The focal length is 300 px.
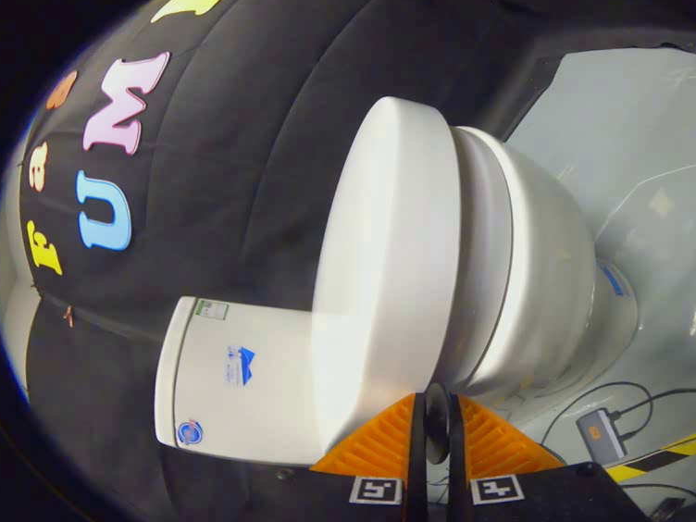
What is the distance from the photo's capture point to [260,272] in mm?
1026

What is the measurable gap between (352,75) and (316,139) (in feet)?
0.686

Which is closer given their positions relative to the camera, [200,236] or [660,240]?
[660,240]

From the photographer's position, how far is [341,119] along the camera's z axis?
698 mm

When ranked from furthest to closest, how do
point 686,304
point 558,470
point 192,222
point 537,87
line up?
1. point 192,222
2. point 537,87
3. point 686,304
4. point 558,470

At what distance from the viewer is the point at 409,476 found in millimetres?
72

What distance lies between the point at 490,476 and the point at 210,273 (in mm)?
1091

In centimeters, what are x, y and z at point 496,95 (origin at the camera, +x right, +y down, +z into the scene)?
(36.4, -54.1, 65.1)

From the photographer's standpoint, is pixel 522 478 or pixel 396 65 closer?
pixel 522 478

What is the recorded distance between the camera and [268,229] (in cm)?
91.2

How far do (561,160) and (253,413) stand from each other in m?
0.807

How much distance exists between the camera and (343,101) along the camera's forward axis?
2.179 feet

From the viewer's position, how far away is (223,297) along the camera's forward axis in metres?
1.096

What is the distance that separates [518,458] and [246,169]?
2.821 feet

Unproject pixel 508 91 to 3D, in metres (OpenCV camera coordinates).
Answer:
(0.397, -0.563, 0.636)

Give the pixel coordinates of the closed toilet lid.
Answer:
(384, 264)

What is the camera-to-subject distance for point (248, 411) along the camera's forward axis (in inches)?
16.05

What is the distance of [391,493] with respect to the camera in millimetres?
59

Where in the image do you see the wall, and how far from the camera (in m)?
[254, 116], 0.669 m

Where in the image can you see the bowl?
(541, 273)
